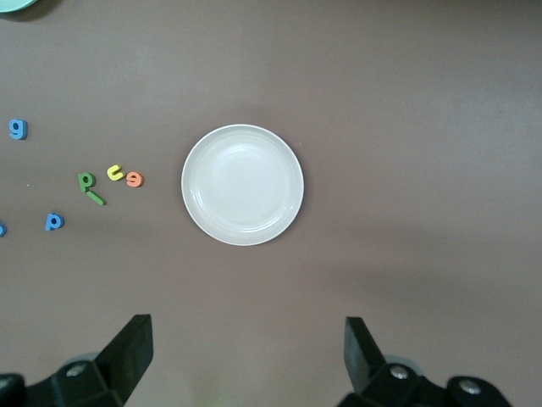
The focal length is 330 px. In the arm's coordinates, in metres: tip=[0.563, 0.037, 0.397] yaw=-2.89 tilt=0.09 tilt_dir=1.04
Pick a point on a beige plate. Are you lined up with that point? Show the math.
Beige plate: pixel (243, 183)
Spot straight below the gripper: (278, 199)
Offset right in the picture: about -0.058 m
Offset up in the picture: about 0.026 m
Picture right, in the arm's axes = (cos(yaw), sin(yaw)) = (cos(-2.89), sin(-2.89)) = (-0.969, -0.249)
Picture up, in the arm's axes = (-sin(yaw), cos(yaw)) = (0.249, -0.969)
Move = offset right * picture right + offset up * picture up = -0.058 * (-0.969, -0.249) + 0.026 * (0.249, -0.969) = (0.063, -0.011) m
Goal = tip + move = (0.563, 0.037) + (0.063, -0.011) = (0.626, 0.026) m
Distance to move = sqrt(0.063^2 + (-0.011)^2) = 0.064 m
Lined up (within 0.02 m)? 0.064 >= 0.02, so no
